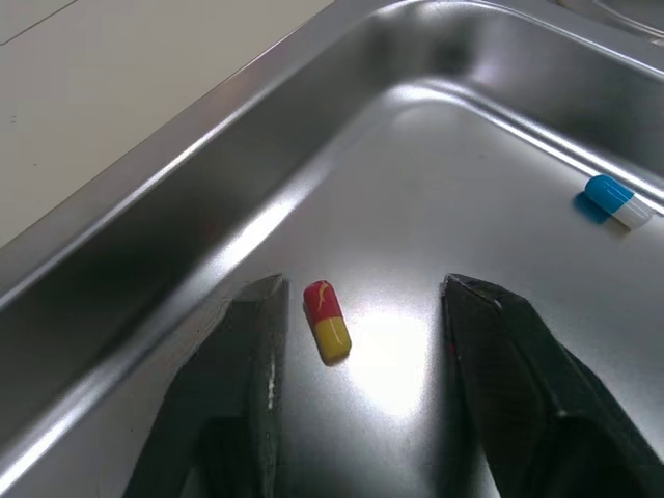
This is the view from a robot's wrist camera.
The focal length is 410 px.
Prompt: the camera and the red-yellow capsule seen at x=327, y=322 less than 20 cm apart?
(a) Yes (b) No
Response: a

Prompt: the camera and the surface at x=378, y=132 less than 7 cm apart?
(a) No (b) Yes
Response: a

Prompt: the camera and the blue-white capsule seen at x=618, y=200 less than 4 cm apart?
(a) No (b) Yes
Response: a

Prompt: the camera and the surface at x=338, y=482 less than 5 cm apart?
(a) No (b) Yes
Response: a

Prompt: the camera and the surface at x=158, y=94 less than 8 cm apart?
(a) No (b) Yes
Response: a

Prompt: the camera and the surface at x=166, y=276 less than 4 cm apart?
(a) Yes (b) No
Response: b

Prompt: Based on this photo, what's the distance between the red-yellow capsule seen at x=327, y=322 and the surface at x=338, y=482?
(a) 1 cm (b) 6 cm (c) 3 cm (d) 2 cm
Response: c

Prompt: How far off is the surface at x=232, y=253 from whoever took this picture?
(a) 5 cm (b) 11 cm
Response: b

